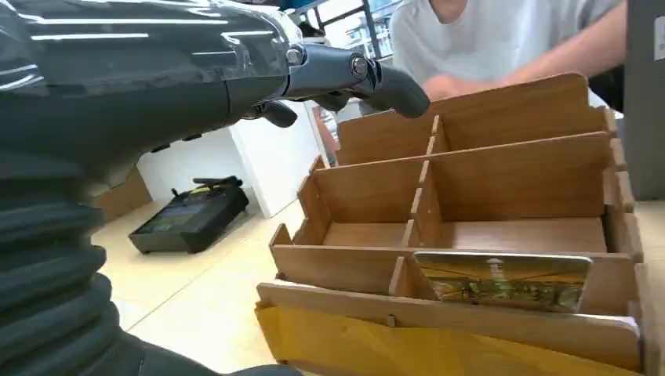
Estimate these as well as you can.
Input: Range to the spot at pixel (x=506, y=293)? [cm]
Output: 13.0 centimeters.
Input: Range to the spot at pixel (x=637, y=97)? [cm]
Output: 24.8 centimeters.
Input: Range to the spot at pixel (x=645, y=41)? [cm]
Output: 22.8 centimeters.
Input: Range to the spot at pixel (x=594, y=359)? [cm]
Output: 12.6 centimeters.
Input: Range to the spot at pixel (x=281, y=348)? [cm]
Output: 22.9 centimeters.
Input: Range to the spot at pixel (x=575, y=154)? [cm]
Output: 18.5 centimeters.
